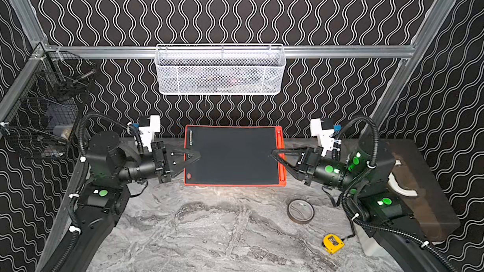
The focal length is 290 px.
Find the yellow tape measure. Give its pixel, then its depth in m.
(333, 245), 0.914 m
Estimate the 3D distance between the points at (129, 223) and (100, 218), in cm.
48.0
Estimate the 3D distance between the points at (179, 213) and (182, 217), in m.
0.021
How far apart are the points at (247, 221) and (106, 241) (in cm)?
46.5
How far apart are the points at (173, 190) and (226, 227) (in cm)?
24.0
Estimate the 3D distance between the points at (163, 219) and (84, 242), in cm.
51.7
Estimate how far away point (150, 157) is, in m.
0.614
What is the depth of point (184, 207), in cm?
102.2
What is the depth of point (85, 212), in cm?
53.2
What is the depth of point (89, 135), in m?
1.247
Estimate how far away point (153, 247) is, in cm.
93.2
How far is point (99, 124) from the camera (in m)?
1.215
